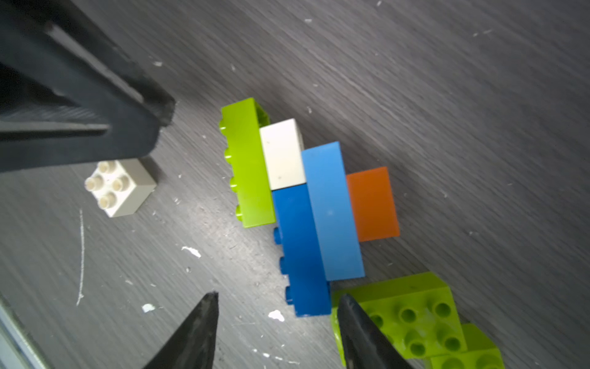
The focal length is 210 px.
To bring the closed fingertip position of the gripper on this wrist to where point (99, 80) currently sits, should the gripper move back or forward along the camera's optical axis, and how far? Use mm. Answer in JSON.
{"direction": "back", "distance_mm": 30}

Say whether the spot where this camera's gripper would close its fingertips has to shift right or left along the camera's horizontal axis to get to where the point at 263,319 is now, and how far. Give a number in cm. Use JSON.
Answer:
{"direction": "left", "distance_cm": 2.1}

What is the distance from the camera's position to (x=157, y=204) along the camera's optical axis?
15.9 centimetres

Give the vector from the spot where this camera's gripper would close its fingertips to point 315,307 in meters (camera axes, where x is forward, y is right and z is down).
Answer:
(0.007, 0.009, 0.005)

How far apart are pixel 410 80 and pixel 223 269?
16.7cm

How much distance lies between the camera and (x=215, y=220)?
14.9 centimetres

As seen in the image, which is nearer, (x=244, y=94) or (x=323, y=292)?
(x=323, y=292)

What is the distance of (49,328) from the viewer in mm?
187

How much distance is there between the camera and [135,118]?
0.237 feet

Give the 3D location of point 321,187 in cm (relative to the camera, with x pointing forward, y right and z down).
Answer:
(9.8, 1.6, 0.1)

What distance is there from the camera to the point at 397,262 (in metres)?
0.126

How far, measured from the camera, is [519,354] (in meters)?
0.114

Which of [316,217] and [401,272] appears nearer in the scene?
[316,217]

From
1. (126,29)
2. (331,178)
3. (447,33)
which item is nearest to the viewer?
(331,178)

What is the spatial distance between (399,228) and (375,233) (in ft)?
0.124

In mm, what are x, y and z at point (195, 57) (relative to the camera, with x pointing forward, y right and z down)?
(150, -66, -87)

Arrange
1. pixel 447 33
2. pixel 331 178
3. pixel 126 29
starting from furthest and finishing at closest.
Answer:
1. pixel 126 29
2. pixel 447 33
3. pixel 331 178

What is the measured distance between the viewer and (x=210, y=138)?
0.149 m

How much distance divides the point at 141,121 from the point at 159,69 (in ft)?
0.367

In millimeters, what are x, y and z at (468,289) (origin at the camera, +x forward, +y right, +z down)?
(118, 104, 56)

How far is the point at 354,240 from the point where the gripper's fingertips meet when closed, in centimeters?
3.8

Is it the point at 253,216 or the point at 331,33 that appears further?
the point at 331,33

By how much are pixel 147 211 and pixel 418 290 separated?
7.42 inches

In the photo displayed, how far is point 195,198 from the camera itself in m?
0.152

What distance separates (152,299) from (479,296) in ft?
0.726

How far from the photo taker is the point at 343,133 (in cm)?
13.0

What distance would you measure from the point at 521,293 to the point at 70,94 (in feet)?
0.709
